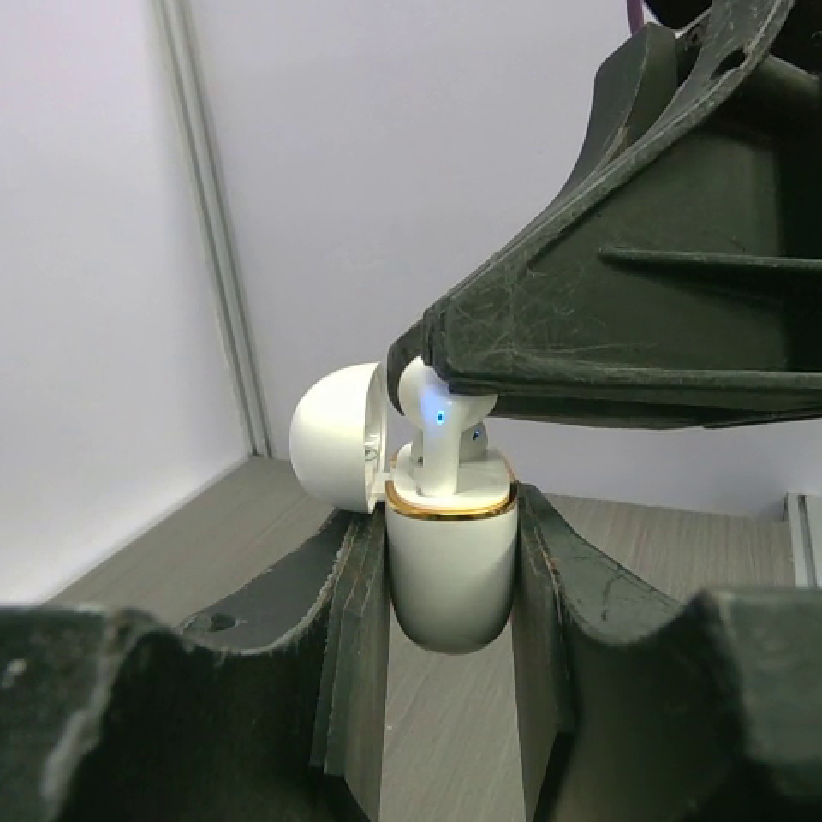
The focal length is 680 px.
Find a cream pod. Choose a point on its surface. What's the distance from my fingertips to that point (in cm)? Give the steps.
Where the fingertips would meet: at (452, 497), depth ≈ 14.9 cm
Cream pod: at (449, 488), depth ≈ 10.9 cm
Ahead = object depth - fingertip depth = 10.9 - 14.9 = -4.0 cm
Right of the fingertips ≈ 0.0 cm
Down from the fingertips ≈ -0.6 cm
Total distance = √(ahead² + right² + down²) = √((-4.0)² + 0.0² + (-0.6)²) = 4.0 cm
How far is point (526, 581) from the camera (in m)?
0.102
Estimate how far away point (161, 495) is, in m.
0.859
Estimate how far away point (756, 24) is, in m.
0.123
